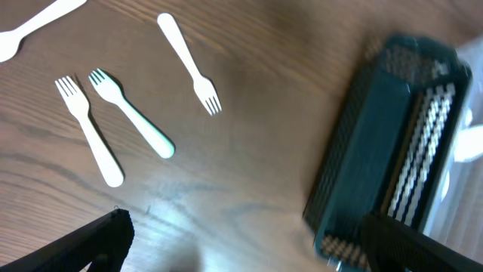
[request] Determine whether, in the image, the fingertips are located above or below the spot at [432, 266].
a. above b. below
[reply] a.
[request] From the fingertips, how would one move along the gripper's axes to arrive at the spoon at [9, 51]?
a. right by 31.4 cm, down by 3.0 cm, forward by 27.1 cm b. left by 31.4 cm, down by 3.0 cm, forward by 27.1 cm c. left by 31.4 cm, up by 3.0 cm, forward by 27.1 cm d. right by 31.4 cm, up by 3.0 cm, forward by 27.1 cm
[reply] c.
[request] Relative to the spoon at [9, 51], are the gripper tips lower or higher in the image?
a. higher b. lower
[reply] b.
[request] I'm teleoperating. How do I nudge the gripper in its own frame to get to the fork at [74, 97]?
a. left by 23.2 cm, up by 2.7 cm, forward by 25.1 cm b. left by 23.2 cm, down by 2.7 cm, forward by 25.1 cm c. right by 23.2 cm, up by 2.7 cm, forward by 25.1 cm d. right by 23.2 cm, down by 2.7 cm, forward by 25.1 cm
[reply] b.
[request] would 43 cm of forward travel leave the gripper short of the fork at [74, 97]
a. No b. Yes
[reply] a.
